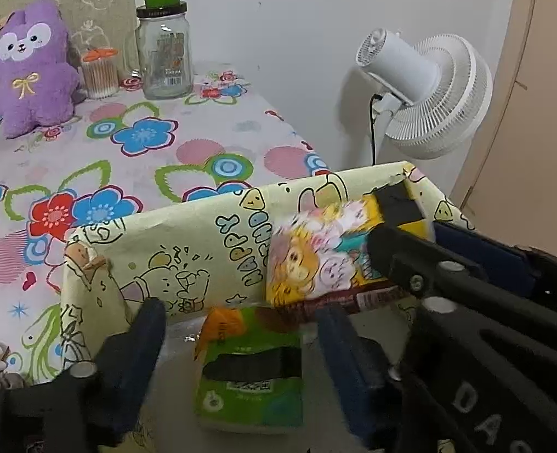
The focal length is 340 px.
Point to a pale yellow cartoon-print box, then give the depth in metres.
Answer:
(181, 241), 0.154 metres

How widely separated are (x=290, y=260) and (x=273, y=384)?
0.07 meters

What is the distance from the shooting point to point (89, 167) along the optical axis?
324 mm

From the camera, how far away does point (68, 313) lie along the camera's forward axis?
10.3 centimetres

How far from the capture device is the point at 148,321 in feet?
0.32

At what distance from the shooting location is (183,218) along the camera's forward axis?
0.15 m

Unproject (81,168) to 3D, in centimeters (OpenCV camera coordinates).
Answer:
(-21.6, -6.4, 32.3)

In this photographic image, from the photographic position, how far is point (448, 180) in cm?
117.9

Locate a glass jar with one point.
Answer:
(165, 49)

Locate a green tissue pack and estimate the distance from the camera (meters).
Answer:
[253,378], 0.161 meters

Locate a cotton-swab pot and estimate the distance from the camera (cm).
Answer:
[100, 74], 42.9 cm

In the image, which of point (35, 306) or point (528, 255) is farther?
point (35, 306)

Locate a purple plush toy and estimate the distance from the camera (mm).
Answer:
[33, 66], 339 mm

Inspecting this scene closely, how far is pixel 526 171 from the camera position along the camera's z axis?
86.1 cm

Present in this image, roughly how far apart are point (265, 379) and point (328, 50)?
681 mm

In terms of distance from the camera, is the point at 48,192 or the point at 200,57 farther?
the point at 200,57

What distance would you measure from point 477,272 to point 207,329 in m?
0.14

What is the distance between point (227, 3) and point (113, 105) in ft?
0.92

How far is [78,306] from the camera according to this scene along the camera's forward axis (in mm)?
109

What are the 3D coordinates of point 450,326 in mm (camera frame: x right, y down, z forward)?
(33, 19, 57)

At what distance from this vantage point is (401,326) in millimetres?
206

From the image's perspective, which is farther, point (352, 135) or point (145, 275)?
point (352, 135)
